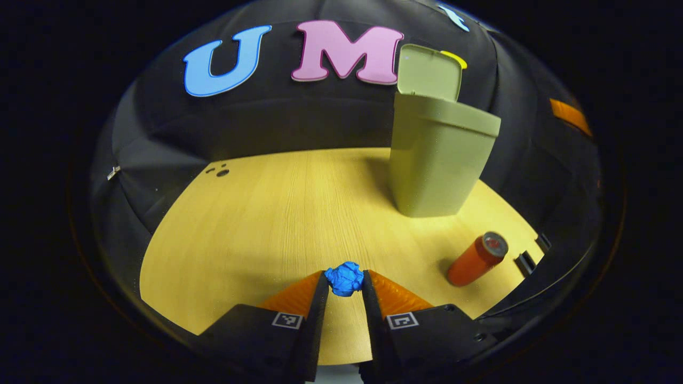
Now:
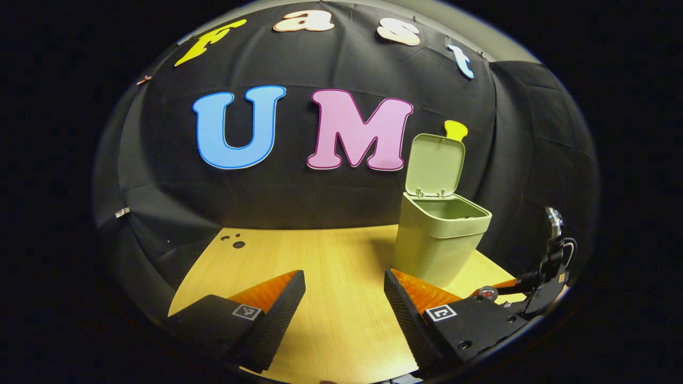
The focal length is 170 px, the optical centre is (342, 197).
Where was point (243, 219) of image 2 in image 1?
[229, 149]
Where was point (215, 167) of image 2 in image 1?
[199, 97]
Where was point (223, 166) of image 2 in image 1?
[207, 94]
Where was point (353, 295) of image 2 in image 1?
[339, 211]
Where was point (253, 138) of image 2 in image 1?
[237, 65]
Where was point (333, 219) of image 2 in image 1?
[323, 138]
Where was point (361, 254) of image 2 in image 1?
[353, 171]
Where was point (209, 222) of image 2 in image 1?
[196, 159]
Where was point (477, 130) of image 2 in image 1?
[479, 68]
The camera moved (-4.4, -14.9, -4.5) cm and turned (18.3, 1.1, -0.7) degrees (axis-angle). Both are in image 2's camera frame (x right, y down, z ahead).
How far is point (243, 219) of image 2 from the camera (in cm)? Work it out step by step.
Same point in image 1: (229, 149)
Lens distortion: too large to triangulate
Depth by eye ≈ 62.6 cm
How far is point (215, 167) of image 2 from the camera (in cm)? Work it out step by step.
Same point in image 1: (199, 97)
Lens distortion: too large to triangulate
Depth by eye ≈ 47.0 cm
